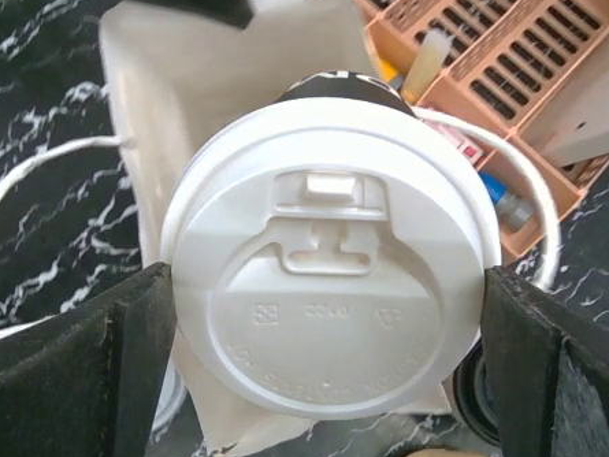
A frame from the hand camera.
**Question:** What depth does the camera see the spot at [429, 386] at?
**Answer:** 0.159 metres

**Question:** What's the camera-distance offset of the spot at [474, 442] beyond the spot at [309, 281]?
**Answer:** 0.369 metres

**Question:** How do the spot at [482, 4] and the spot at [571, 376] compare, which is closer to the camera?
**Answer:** The spot at [571, 376]

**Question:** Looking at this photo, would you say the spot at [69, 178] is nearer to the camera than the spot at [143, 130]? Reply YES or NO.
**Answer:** NO

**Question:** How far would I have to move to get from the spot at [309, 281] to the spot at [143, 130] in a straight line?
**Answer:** 0.181 metres

